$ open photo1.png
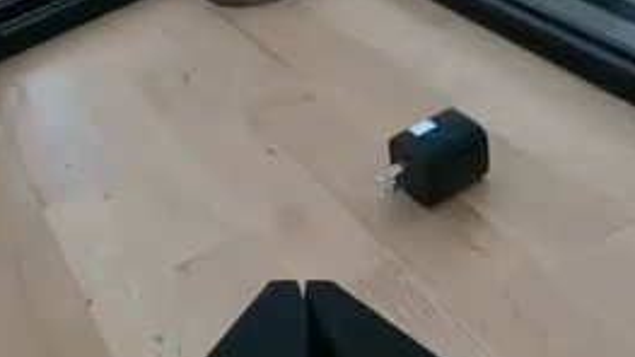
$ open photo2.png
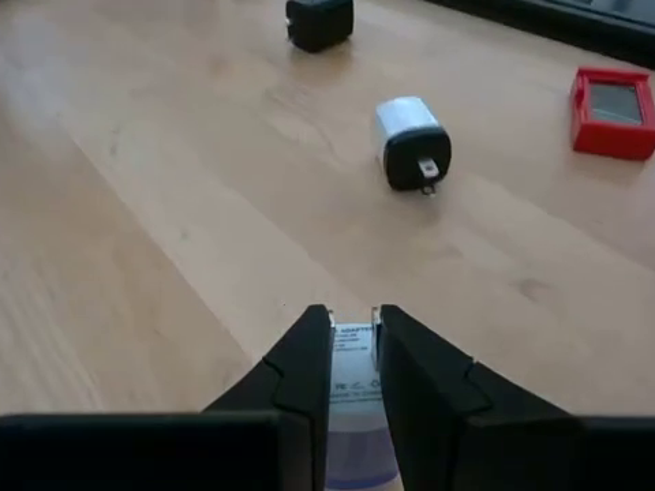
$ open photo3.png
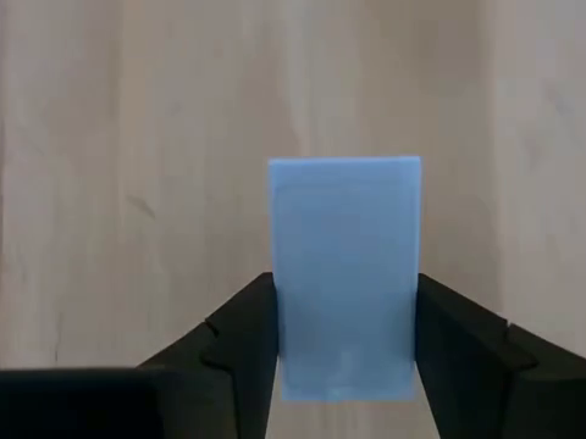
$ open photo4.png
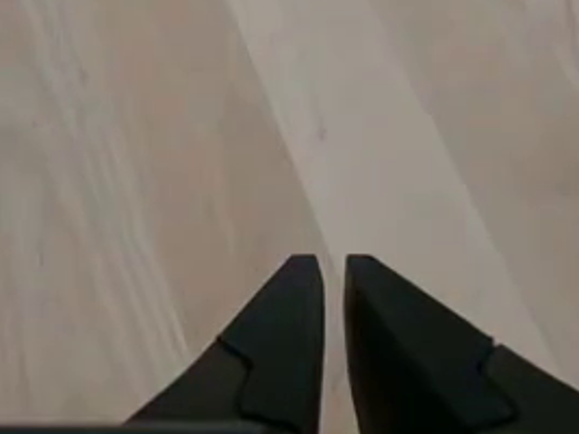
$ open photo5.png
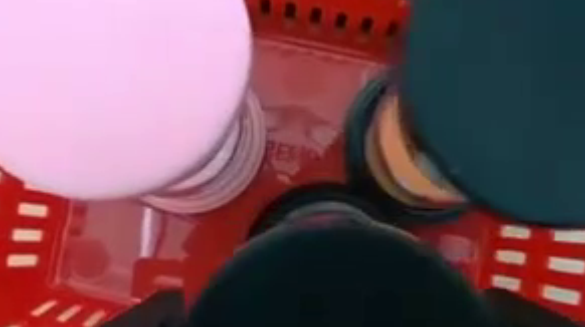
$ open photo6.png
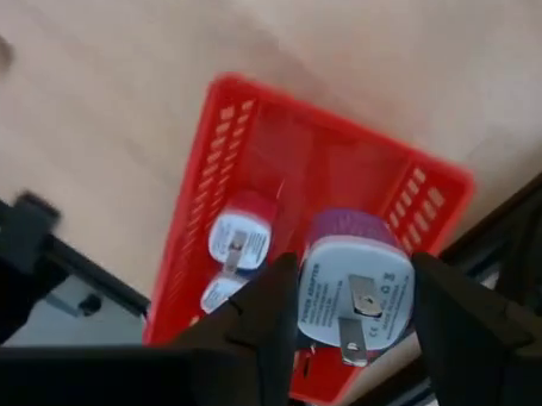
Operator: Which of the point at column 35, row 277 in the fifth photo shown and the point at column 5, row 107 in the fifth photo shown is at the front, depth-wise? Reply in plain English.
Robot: Between the point at column 35, row 277 in the fifth photo shown and the point at column 5, row 107 in the fifth photo shown, the one closer to the camera is the point at column 5, row 107 in the fifth photo shown.
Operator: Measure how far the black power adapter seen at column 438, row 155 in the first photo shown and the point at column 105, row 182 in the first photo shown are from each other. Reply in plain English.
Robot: The real-world distance between the black power adapter seen at column 438, row 155 in the first photo shown and the point at column 105, row 182 in the first photo shown is approximately 20.1cm.
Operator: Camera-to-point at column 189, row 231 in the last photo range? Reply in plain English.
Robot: The camera sees the point at column 189, row 231 in the last photo at a depth of 18.7cm.
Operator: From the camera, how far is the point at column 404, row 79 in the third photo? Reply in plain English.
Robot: Seen from the camera, the point at column 404, row 79 in the third photo lies at a depth of 14.3cm.
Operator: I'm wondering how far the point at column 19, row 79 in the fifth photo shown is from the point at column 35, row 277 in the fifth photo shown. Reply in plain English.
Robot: The vector from the point at column 35, row 277 in the fifth photo shown to the point at column 19, row 79 in the fifth photo shown has a length of 10.3cm.
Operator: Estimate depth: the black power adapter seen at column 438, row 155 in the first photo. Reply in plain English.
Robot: The estimated depth of the black power adapter seen at column 438, row 155 in the first photo from the camera is 38.6cm.
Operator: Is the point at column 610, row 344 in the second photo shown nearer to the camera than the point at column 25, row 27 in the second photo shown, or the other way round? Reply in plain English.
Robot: Of the point at column 25, row 27 in the second photo shown and the point at column 610, row 344 in the second photo shown, the one in front from the camera's view is the point at column 610, row 344 in the second photo shown.
